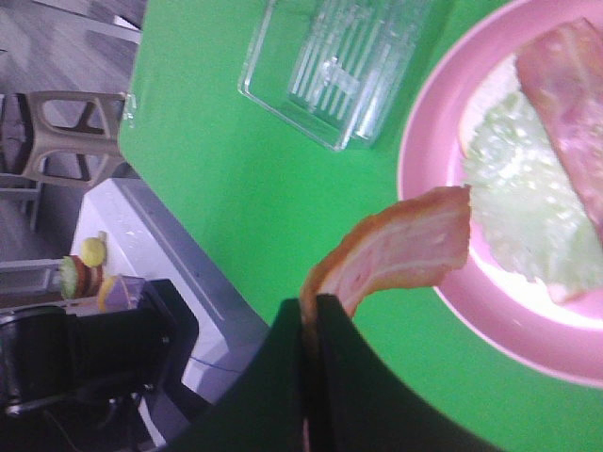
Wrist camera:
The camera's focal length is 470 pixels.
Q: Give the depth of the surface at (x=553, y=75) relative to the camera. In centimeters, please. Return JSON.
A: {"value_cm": 26.2}
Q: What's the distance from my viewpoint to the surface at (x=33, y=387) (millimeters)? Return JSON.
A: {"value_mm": 418}
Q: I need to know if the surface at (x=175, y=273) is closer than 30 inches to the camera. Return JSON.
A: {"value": false}
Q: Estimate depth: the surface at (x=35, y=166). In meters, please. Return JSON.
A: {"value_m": 2.112}
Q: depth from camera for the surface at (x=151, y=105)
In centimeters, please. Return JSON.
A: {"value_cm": 65.2}
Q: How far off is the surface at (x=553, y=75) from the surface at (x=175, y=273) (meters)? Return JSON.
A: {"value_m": 1.056}
